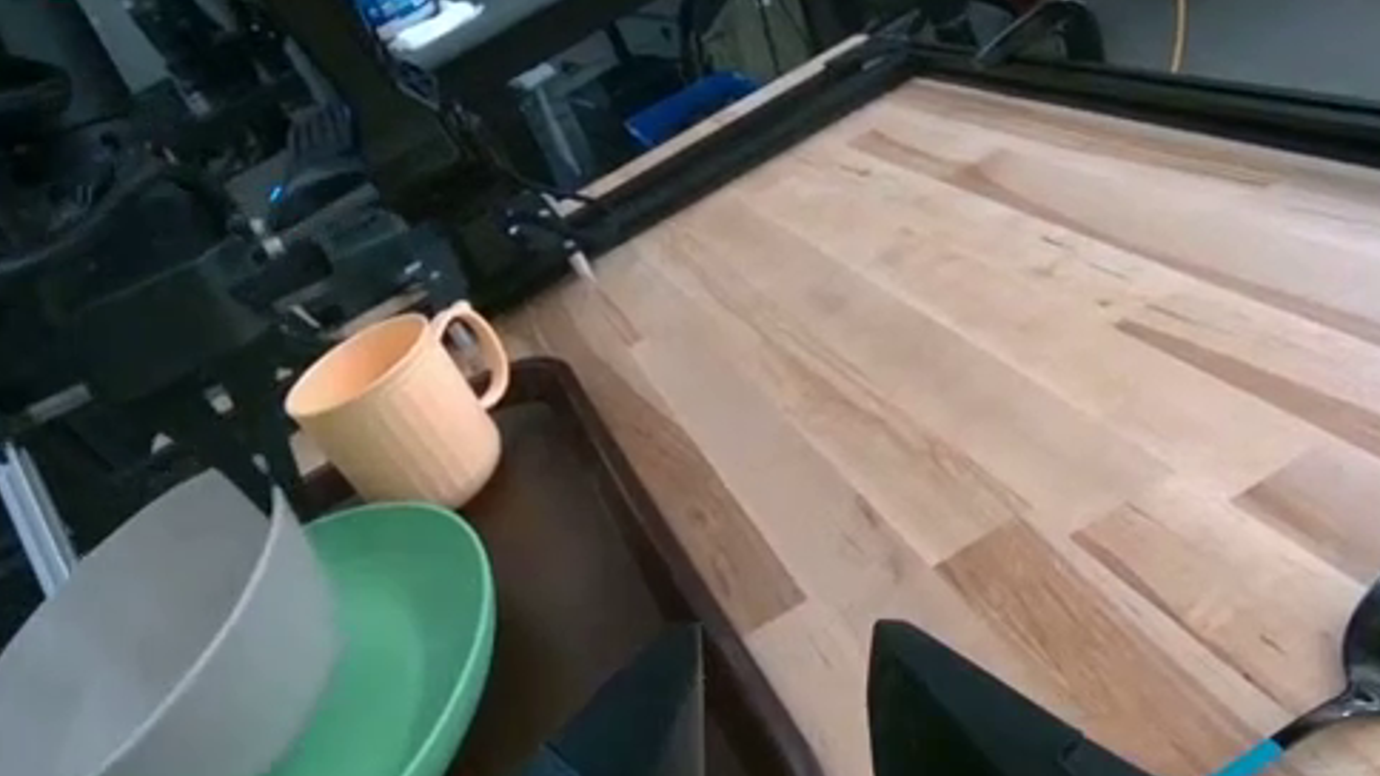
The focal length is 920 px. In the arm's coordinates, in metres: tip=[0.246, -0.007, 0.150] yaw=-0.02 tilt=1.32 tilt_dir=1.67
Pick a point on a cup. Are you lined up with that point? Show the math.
Cup: at (386, 409)
Spot straight below the gripper: below the image
Offset right in the image ≈ -0.217 m
Offset up in the image ≈ 0.324 m
Image right, in the arm's axes = (cos(yaw), sin(yaw)) = (cos(-0.02), sin(-0.02)) = (1.000, -0.020)
Image up, in the arm's axes = (-sin(yaw), cos(yaw)) = (0.020, 1.000)
Move = offset right · image right + offset up · image up = -0.217 · (1.000, -0.020) + 0.324 · (0.020, 1.000) = (-0.211, 0.328) m
Goal = tip + move = (0.246, -0.007) + (-0.211, 0.328) = (0.035, 0.321) m
Length of the move = √((-0.211)² + 0.328²) = 0.390 m
Lined up (within 0.02 m)? 0.390 ≥ 0.02, so no
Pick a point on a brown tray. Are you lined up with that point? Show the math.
Brown tray: at (597, 574)
Spot straight below the gripper: below the image
Offset right in the image ≈ -0.134 m
Offset up in the image ≈ 0.242 m
Image right, in the arm's axes = (cos(yaw), sin(yaw)) = (cos(-0.02), sin(-0.02)) = (1.000, -0.020)
Image up, in the arm's axes = (-sin(yaw), cos(yaw)) = (0.020, 1.000)
Move = offset right · image right + offset up · image up = -0.134 · (1.000, -0.020) + 0.242 · (0.020, 1.000) = (-0.129, 0.245) m
Goal = tip + move = (0.246, -0.007) + (-0.129, 0.245) = (0.117, 0.238) m
Length of the move = √((-0.129)² + 0.245²) = 0.277 m
Lined up (within 0.02 m)? 0.277 ≥ 0.02, so no
